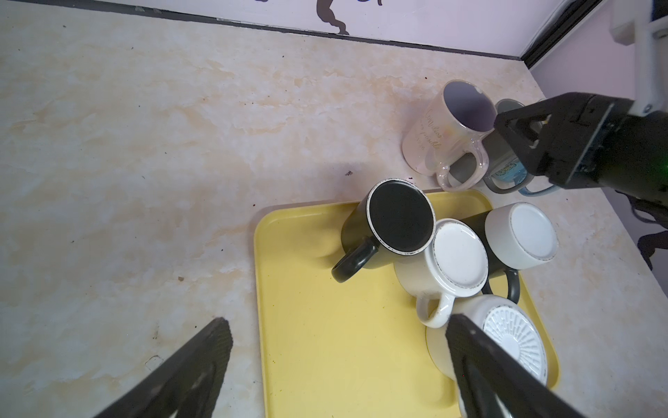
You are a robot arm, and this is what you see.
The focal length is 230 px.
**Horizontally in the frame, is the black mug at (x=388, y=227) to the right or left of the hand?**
right

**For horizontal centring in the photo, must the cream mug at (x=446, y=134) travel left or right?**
left

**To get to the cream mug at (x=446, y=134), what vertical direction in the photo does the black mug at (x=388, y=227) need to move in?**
up

